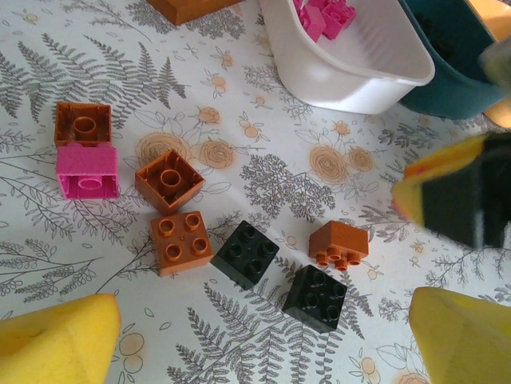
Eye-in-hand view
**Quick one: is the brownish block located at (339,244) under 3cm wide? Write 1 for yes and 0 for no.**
0

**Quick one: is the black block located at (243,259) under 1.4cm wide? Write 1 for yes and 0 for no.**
0

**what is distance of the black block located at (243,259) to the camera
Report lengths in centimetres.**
about 20cm

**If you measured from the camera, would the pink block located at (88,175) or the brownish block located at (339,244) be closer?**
the pink block

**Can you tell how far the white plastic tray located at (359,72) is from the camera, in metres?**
about 0.26m

